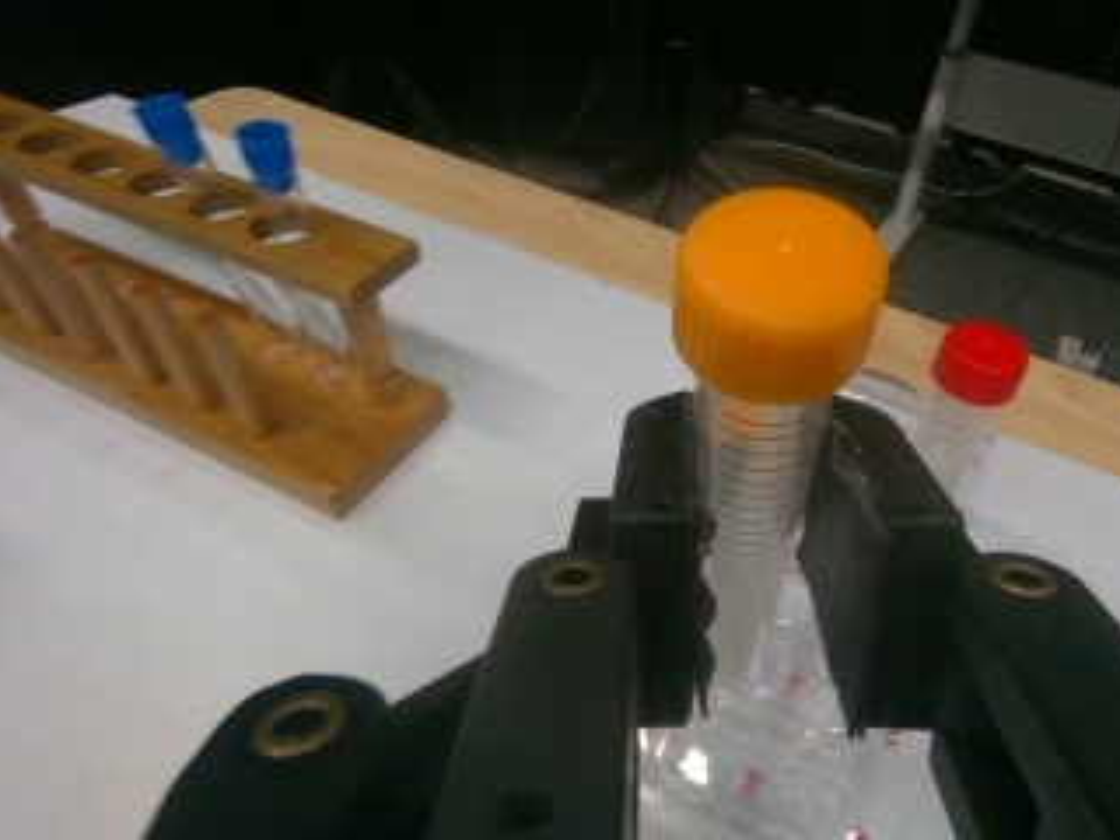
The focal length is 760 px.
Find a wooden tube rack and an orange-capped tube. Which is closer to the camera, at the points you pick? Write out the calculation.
Wooden tube rack: pixel (299, 411), depth ≈ 30.1 cm
Orange-capped tube: pixel (785, 267), depth ≈ 6.1 cm
Depths: 6.1 < 30.1
Answer: orange-capped tube
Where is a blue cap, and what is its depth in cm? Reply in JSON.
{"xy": [162, 113], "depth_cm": 24.8}
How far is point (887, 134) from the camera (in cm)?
201.7
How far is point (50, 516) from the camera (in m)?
0.275
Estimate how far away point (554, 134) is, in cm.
153.9
